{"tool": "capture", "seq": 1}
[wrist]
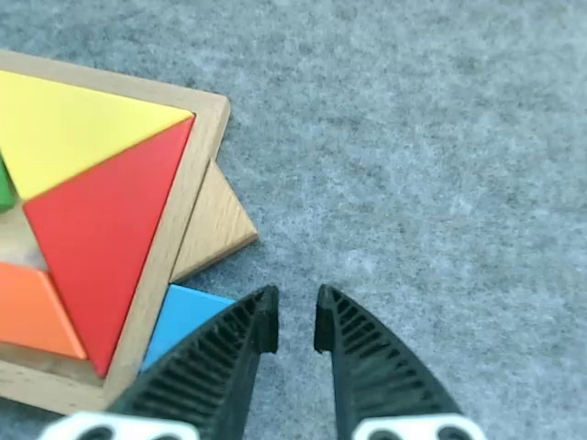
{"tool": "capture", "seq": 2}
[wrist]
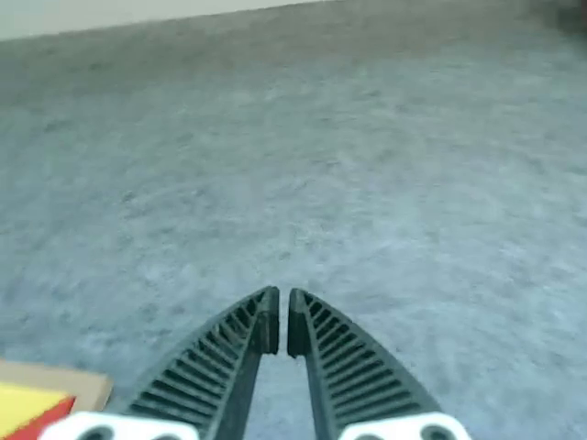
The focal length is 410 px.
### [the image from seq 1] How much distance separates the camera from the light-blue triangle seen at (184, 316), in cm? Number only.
13.6

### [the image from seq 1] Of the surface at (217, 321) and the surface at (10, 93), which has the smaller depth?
surface at (217, 321)

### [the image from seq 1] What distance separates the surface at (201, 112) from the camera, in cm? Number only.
15.6

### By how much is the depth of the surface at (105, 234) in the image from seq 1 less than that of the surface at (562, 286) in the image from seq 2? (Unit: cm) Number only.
6.0

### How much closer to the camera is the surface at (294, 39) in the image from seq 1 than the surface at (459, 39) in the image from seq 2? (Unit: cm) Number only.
15.1

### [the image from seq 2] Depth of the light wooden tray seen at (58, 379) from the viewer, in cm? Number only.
18.0

